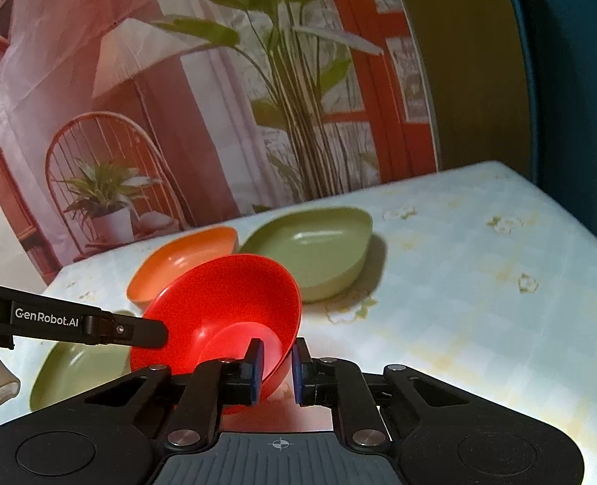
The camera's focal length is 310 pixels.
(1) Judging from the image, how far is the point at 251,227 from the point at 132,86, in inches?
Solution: The Euclidean distance from the point at 251,227 to the point at 132,86 measures 14.9 inches.
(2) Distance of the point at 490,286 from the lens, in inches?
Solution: From the viewpoint of this photo, the point at 490,286 is 9.3 inches away.
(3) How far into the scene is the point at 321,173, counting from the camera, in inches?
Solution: Looking through the camera, the point at 321,173 is about 22.1 inches away.
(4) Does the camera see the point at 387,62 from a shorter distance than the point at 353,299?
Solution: no
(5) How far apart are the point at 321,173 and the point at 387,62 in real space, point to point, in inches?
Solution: Measured point to point, the point at 321,173 and the point at 387,62 are 9.2 inches apart.
